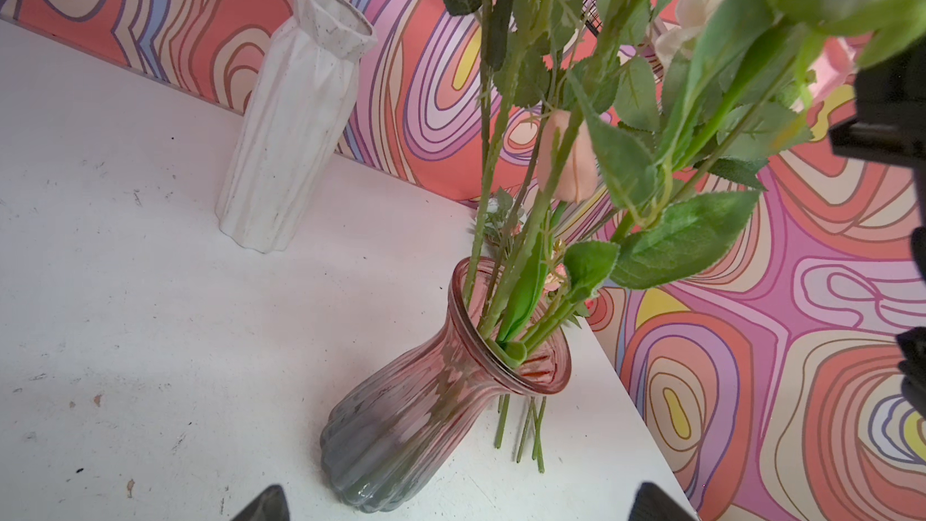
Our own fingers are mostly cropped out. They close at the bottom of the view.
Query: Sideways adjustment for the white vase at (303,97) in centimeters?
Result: left by 12.9
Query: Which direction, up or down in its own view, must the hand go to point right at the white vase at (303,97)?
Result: up
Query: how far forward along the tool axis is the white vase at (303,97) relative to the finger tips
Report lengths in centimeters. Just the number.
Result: 29.1
